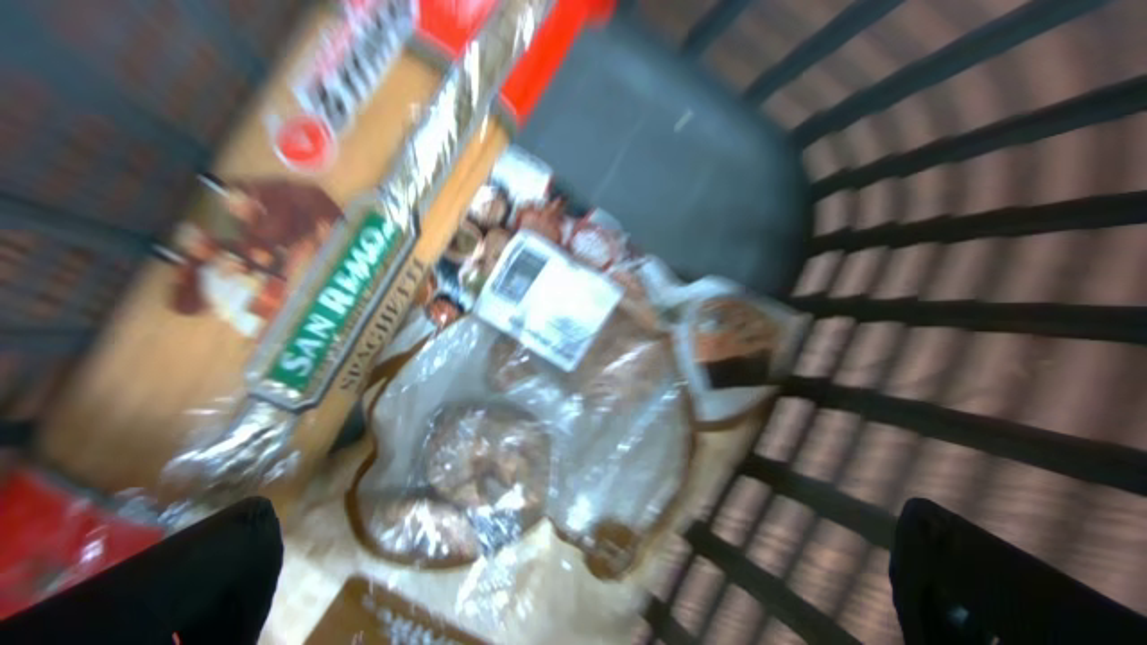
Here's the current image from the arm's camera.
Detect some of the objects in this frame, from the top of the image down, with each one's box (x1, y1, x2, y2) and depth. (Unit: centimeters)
spaghetti package: [39, 0, 548, 503]; 19.3 cm
brown food package: [38, 11, 509, 502]; 18.9 cm
clear plastic food bag: [349, 310, 692, 579]; 23.0 cm
red food package: [0, 466, 163, 620]; 18.3 cm

